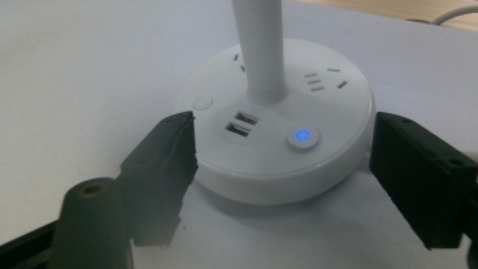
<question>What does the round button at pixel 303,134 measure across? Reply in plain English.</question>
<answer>I'd say 15 millimeters.</answer>
